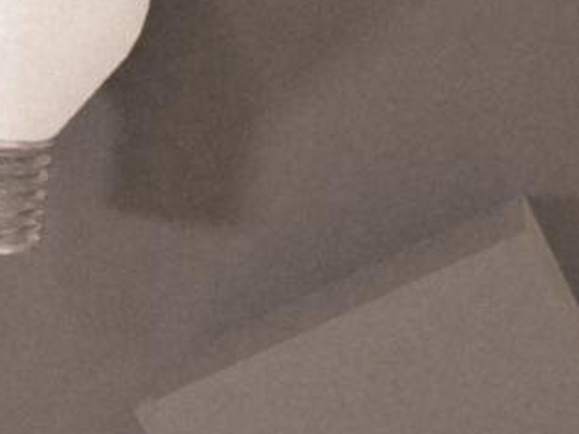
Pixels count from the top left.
Input: Relative to the camera, is pixel <57, 431> farther off than the block at pixel <385, 394>?
Output: yes
Input: What's the depth to pixel <447, 137>? Tell me briefly.
Output: In this image, the depth of pixel <447, 137> is roughly 7.5 inches.
Input: depth of pixel <193, 396>
Tell me briefly.
Output: In this image, the depth of pixel <193, 396> is roughly 7.2 inches.
